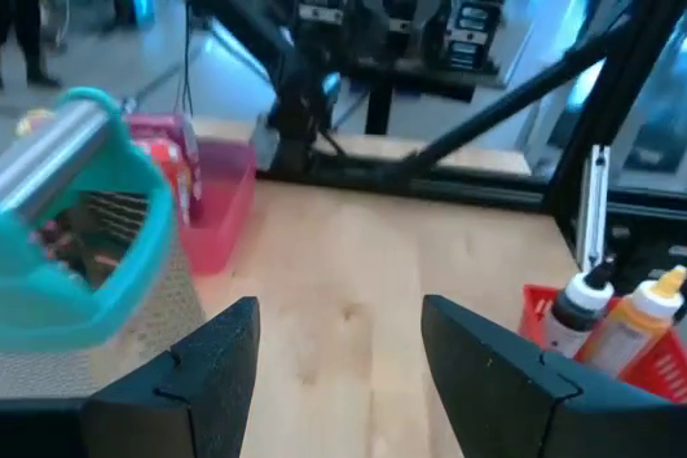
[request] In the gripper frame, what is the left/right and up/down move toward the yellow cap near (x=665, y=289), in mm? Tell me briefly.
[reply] The gripper should go 258 millimeters right and 84 millimeters down.
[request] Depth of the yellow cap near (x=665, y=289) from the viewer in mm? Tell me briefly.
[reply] That's 305 millimeters.
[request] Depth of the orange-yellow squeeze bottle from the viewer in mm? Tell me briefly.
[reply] That's 320 millimeters.
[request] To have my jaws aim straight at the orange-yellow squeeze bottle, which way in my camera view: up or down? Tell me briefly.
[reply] Should be down.
